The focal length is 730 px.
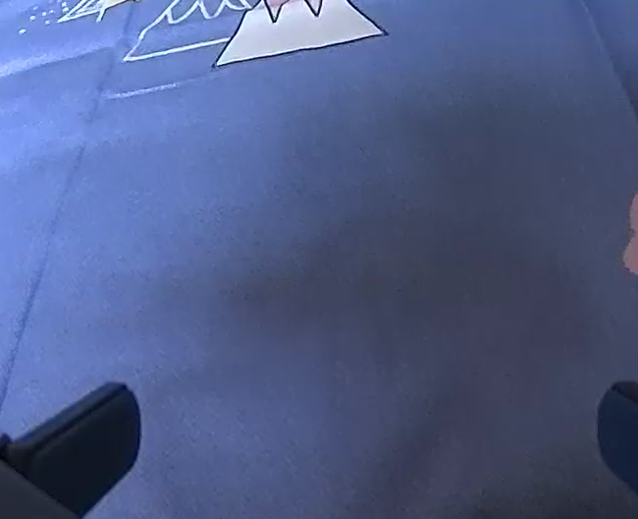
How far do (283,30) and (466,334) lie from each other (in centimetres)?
20.5

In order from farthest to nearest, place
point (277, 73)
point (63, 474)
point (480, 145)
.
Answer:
point (277, 73)
point (480, 145)
point (63, 474)

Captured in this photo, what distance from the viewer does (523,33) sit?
31.5 centimetres

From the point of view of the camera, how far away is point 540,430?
203mm

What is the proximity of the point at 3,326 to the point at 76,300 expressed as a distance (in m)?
0.036

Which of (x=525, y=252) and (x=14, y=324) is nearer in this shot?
(x=525, y=252)

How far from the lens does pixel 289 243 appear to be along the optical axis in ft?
0.897

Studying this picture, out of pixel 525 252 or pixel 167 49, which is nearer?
pixel 525 252

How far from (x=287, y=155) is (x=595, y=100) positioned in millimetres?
129

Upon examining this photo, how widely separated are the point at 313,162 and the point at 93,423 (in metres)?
0.190

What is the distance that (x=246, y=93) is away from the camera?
337mm

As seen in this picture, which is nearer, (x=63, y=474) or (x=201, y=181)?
(x=63, y=474)

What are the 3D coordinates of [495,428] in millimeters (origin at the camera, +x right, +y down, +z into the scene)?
(51, 50, 208)

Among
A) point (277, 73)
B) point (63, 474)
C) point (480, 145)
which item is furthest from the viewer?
point (277, 73)

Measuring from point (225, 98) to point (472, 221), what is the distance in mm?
143

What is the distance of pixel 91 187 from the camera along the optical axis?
0.323 meters

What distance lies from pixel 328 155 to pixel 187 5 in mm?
170

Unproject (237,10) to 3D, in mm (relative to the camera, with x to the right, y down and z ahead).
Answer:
(-47, -137, 388)

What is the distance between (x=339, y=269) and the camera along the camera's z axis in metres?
0.260

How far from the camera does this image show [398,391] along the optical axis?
22.5 centimetres

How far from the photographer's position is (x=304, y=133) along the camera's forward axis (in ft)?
1.018

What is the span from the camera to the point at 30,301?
0.289 m

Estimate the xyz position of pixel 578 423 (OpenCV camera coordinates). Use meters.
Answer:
(0.075, 0.048, 0.201)
